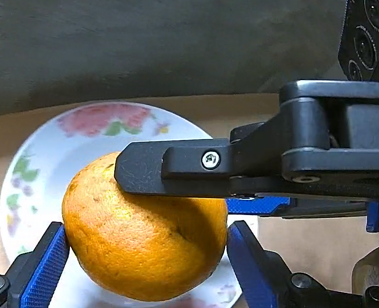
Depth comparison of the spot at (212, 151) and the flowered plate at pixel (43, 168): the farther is the flowered plate at pixel (43, 168).
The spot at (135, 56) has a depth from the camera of 21.0cm.
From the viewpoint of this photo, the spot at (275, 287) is 7.8cm away.
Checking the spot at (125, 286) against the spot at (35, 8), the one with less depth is the spot at (125, 286).
